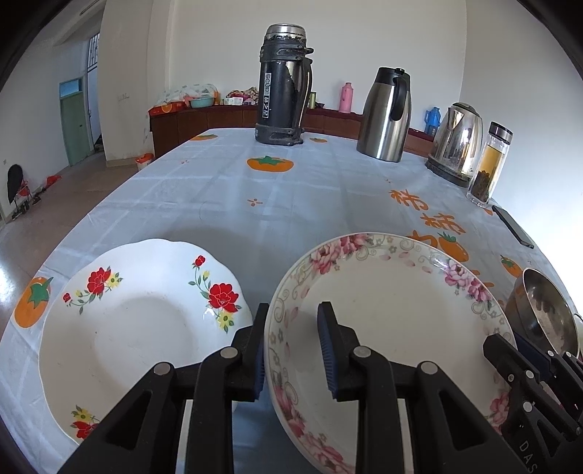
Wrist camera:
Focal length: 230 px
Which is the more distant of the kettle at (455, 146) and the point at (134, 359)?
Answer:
kettle at (455, 146)
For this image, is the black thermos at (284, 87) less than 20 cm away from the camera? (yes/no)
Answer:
no
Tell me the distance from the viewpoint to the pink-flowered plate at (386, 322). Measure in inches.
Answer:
5.3
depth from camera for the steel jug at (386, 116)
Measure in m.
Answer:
0.455
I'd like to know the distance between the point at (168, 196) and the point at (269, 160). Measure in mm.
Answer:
207
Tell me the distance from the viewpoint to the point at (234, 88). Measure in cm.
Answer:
212.7
